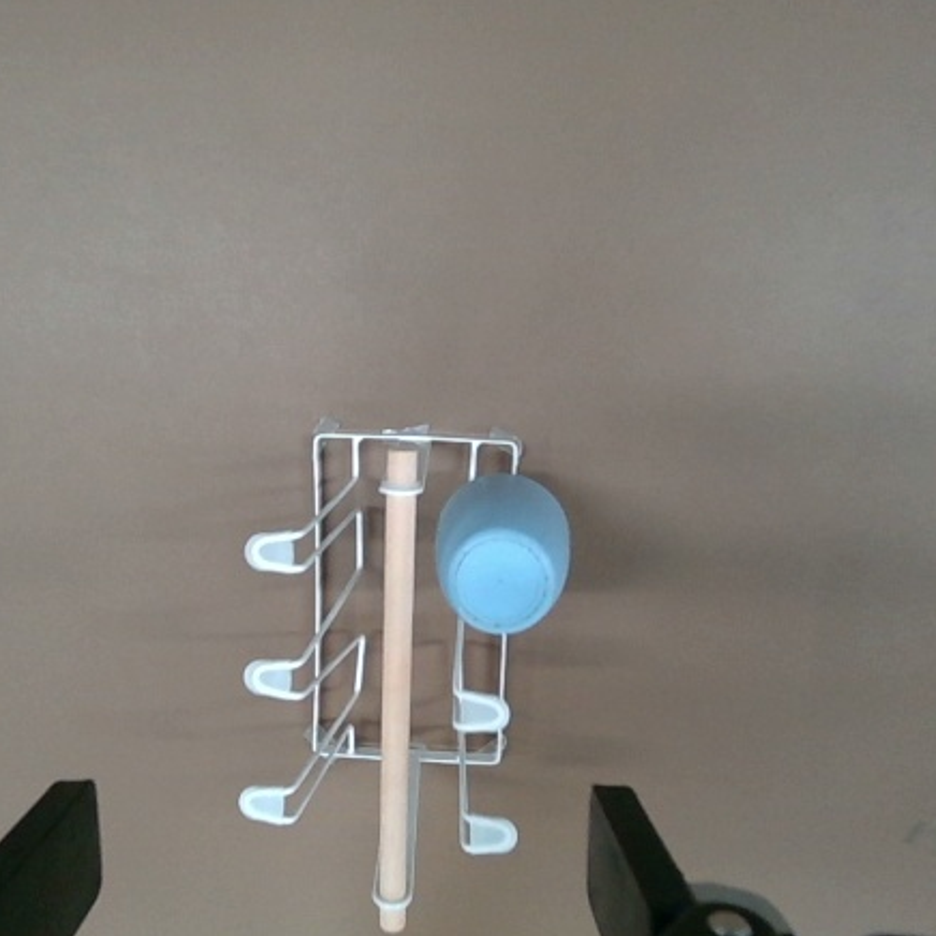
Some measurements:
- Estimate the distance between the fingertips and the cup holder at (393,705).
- Approximately 23.6 centimeters
